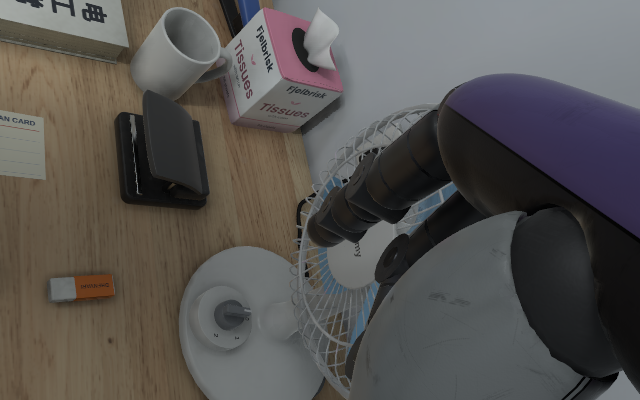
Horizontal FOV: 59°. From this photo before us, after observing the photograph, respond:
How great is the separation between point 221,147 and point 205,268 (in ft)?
0.619

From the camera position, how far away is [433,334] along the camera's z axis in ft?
0.425

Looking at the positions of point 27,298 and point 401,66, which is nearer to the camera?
point 27,298

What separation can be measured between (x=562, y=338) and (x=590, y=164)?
0.124 ft

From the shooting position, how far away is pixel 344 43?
845 millimetres

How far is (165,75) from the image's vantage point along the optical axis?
68.8 centimetres

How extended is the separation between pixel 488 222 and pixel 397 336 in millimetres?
35

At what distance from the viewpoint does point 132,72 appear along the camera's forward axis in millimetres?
713

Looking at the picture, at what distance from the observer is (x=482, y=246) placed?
130mm

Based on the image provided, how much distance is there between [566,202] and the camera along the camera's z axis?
0.412ft

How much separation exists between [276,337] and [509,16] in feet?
1.476

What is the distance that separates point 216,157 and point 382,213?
20.01 inches

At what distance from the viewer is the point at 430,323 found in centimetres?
13.1

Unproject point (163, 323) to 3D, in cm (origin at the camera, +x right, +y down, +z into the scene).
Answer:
(-16.9, 13.3, 61.3)

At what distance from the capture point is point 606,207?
0.114m

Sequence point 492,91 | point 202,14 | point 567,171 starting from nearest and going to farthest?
point 567,171 → point 492,91 → point 202,14

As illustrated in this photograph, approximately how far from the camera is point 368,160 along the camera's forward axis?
0.931 ft

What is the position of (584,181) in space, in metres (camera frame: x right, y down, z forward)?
(0.057, -0.004, 0.122)

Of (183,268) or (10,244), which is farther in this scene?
(183,268)

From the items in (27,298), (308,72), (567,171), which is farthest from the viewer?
(308,72)

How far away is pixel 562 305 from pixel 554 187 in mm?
29

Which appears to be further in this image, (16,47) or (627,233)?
(16,47)

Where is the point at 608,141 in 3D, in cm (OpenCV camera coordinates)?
(6.4, -1.3, 12.5)
